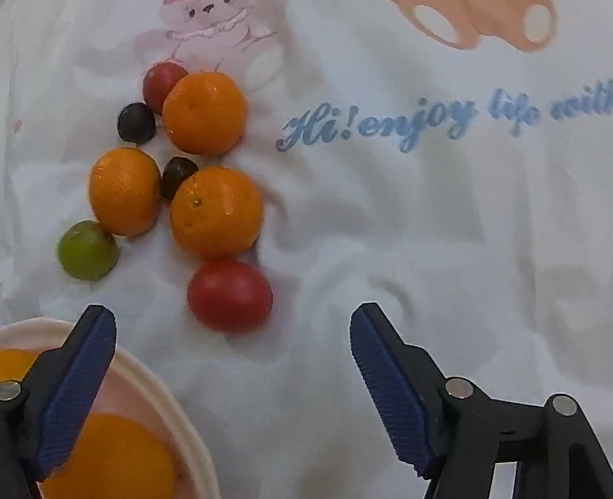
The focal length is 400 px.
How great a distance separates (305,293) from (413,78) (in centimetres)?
11.4

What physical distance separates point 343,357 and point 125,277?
0.380 feet

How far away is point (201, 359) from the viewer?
0.568 ft

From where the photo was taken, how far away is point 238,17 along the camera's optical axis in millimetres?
210

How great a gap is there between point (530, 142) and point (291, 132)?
11.7cm

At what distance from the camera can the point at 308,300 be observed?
17.0 cm

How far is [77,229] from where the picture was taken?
17.6 cm

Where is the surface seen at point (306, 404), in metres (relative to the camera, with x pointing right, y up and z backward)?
(0.002, -0.064, -0.157)

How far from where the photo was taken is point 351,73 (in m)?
0.183

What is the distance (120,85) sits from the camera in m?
0.217

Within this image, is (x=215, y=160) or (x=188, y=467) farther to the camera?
(x=215, y=160)

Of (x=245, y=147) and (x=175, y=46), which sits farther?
(x=175, y=46)

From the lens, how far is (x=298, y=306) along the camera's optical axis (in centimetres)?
17.1

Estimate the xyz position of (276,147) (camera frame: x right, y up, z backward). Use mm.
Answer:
(-14, 49, -187)

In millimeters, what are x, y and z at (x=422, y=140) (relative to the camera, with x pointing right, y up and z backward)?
(54, 48, -171)

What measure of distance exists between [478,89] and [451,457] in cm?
16.5

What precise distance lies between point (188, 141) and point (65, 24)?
7.24 inches

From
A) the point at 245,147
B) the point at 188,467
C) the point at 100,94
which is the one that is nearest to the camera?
the point at 188,467

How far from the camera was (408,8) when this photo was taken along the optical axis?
0.184 m

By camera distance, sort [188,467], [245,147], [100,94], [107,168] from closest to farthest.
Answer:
1. [188,467]
2. [107,168]
3. [245,147]
4. [100,94]

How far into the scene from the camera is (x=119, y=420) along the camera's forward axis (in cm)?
14.9

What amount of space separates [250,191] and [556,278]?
0.142 m

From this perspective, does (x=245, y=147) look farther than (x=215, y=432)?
Yes
